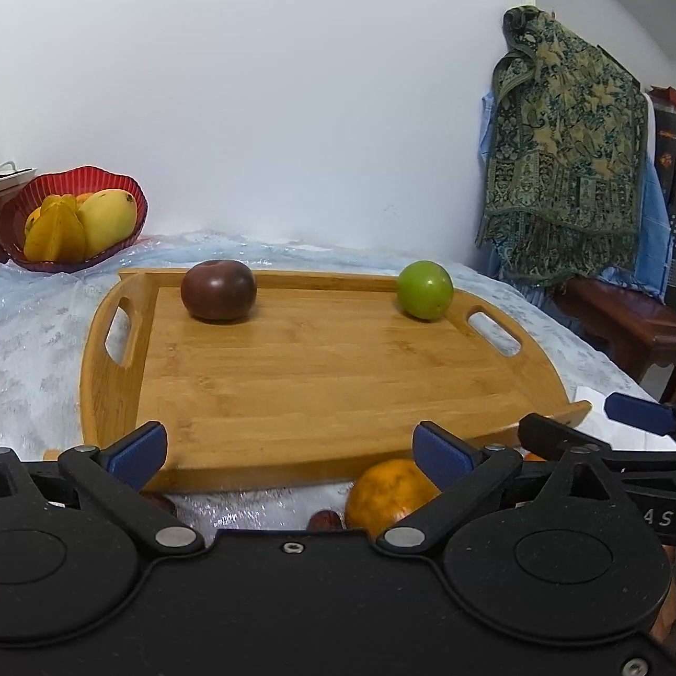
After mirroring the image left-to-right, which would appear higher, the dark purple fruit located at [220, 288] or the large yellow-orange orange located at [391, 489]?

the dark purple fruit

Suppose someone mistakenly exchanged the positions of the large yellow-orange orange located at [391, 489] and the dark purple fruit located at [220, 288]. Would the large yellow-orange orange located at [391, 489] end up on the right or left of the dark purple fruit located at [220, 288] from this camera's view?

left

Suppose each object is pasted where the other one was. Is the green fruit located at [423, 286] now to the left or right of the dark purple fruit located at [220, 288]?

left

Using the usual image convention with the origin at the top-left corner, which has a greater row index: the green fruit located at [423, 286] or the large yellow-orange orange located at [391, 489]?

the large yellow-orange orange

